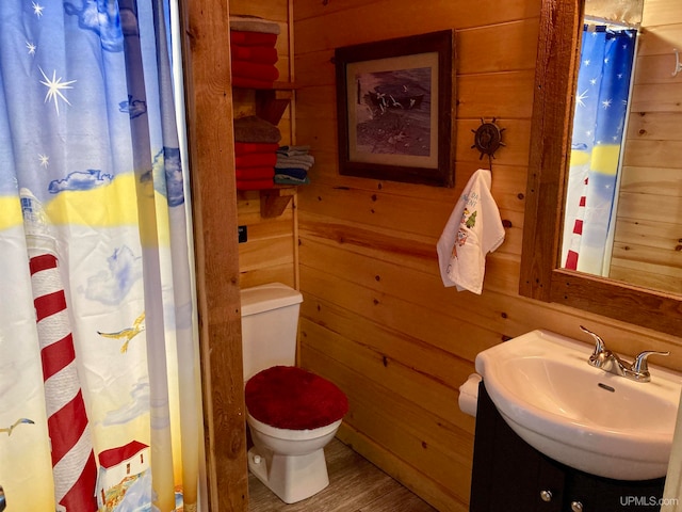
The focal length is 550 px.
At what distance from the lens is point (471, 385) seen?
177cm

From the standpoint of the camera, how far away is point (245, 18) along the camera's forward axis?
2.21 meters

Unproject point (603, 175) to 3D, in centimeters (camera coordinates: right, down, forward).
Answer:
(75, -23, 156)

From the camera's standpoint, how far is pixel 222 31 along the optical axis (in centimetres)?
149

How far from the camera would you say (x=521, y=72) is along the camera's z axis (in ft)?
5.56

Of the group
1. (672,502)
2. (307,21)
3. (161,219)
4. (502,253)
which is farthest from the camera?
(307,21)

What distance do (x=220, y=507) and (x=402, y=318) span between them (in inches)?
39.4

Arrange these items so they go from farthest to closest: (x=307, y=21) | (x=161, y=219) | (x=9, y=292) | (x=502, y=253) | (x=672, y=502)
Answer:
(x=307, y=21) → (x=502, y=253) → (x=161, y=219) → (x=9, y=292) → (x=672, y=502)

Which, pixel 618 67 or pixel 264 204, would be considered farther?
pixel 264 204

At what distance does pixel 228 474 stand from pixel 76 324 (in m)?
0.67

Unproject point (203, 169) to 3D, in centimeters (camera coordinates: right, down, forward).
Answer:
(-38, -24, 151)

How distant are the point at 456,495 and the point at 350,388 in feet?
2.36

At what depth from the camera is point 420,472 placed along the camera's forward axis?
232 cm

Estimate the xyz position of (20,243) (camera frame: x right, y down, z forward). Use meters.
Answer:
(-0.74, -0.03, 1.26)

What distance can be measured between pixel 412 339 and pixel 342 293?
1.56 feet

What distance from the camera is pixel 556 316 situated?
1.72 m

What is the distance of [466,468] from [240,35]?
1.92 meters

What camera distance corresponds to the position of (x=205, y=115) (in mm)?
1481

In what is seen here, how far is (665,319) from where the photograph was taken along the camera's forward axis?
4.70ft

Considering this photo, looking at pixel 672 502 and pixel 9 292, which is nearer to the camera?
pixel 672 502

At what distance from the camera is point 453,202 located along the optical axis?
1.98m

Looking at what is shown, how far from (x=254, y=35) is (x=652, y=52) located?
4.82 ft
